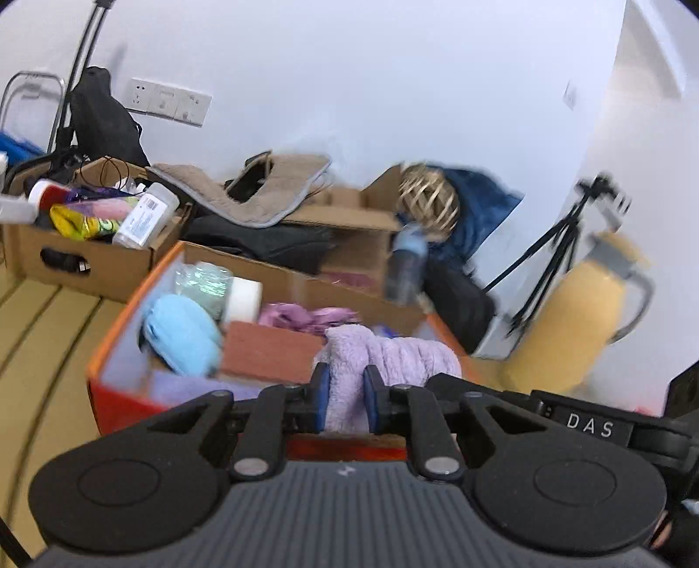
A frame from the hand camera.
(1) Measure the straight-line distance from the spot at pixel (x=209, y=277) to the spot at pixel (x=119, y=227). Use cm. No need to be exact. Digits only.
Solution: 11
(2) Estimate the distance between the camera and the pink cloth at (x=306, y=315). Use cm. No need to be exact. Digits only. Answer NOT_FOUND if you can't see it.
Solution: 34
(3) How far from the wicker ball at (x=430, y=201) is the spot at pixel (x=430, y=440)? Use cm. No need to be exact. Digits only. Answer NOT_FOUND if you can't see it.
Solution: 82
